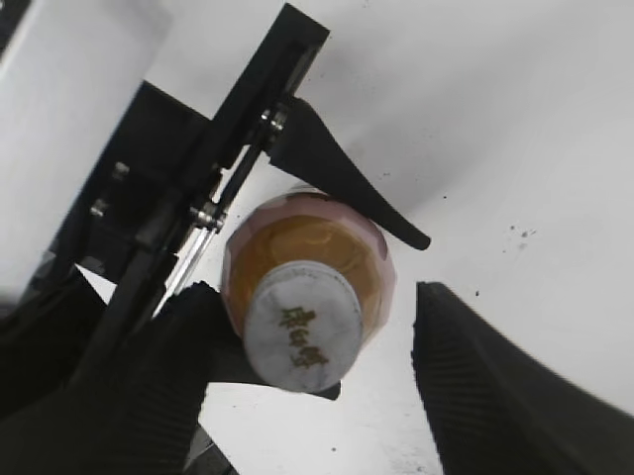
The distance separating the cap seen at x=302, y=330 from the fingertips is 15 mm.
